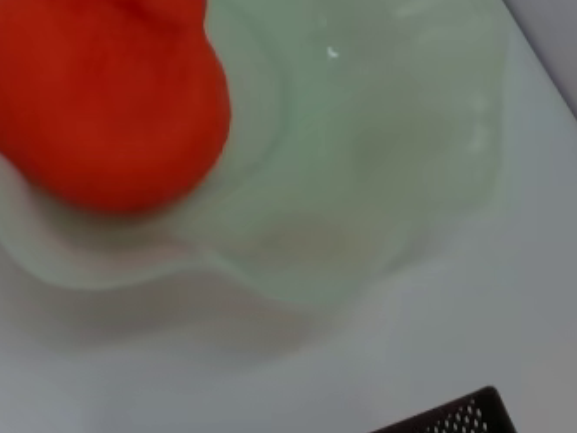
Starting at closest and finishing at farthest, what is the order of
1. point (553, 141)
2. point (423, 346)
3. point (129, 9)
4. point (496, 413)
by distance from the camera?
point (496, 413) → point (129, 9) → point (423, 346) → point (553, 141)

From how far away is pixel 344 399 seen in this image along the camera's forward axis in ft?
1.115

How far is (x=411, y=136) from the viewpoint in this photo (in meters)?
0.377

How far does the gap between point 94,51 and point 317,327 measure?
116 mm

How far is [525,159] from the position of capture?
1.357 feet

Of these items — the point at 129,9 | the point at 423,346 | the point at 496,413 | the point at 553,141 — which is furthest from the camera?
the point at 553,141

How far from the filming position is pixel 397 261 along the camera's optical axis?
1.216 ft

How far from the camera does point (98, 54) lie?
303 millimetres

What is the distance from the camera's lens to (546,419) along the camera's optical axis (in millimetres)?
363

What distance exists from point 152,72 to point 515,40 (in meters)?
0.196

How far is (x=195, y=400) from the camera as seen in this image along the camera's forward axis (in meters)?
0.322

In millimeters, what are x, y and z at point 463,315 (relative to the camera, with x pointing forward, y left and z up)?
(370, -61, -35)

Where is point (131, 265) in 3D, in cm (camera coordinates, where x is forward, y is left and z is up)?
(29.2, 4.3, -1.3)

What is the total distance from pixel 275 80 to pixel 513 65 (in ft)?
0.367

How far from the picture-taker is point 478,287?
378 mm

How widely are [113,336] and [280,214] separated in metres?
0.072

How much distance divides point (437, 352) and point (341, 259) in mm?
45

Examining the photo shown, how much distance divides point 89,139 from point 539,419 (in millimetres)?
179

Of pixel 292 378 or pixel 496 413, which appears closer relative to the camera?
pixel 496 413

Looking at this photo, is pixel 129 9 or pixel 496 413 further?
pixel 129 9

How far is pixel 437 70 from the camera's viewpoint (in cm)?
37.4

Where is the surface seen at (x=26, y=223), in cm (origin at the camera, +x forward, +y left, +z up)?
(28.5, 7.0, -0.2)
